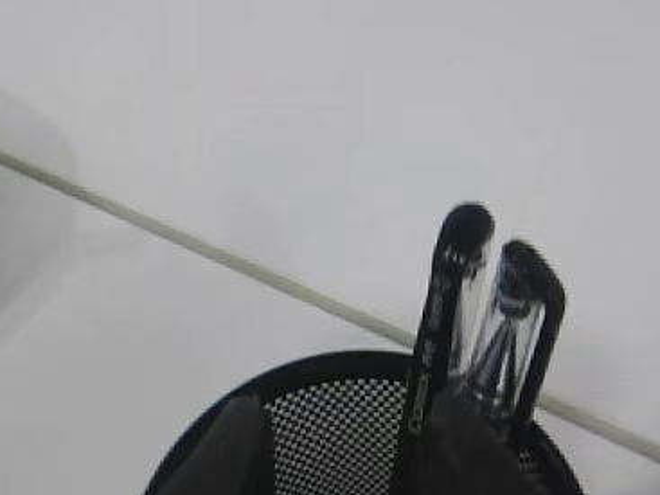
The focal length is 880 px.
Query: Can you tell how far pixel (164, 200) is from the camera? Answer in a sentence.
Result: Pixel (164, 200) appears at a camera distance of 35.8 centimetres.
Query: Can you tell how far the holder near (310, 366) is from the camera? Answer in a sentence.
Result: The holder near (310, 366) appears at a camera distance of 17.9 centimetres.
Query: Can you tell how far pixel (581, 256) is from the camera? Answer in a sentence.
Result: Pixel (581, 256) appears at a camera distance of 31.4 centimetres.
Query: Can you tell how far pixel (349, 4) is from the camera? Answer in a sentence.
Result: Pixel (349, 4) appears at a camera distance of 43.0 centimetres.
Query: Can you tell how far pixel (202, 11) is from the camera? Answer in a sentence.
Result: Pixel (202, 11) appears at a camera distance of 44.1 centimetres.
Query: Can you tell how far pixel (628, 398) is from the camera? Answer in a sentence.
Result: Pixel (628, 398) appears at a camera distance of 27.7 centimetres.
